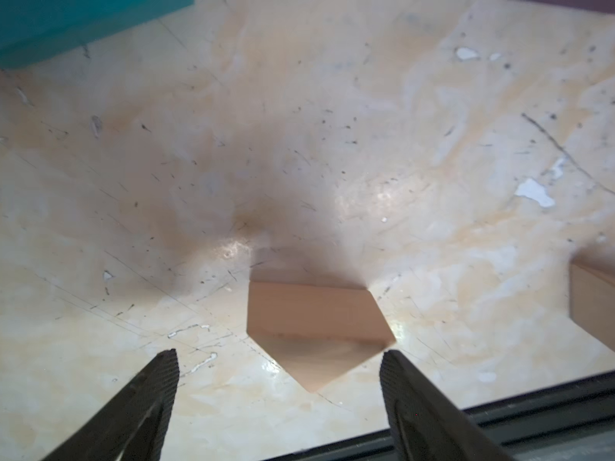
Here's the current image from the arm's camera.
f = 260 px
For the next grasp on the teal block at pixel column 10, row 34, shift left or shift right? left
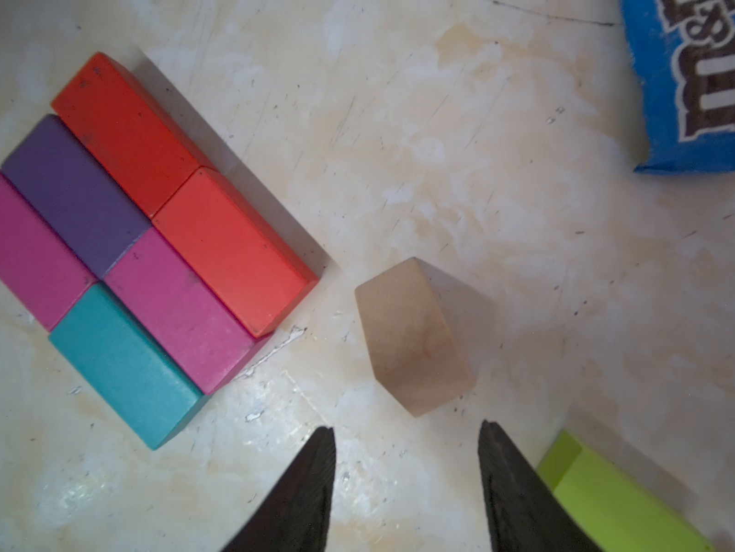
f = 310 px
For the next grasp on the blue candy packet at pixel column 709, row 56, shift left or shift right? right
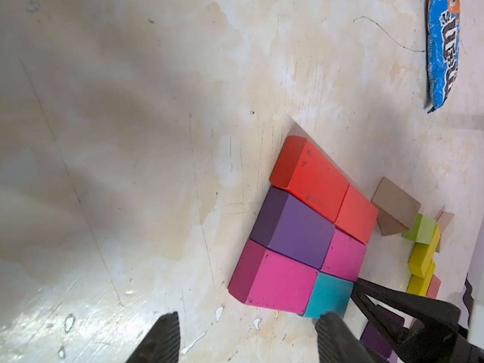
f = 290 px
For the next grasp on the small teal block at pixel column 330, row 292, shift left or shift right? right
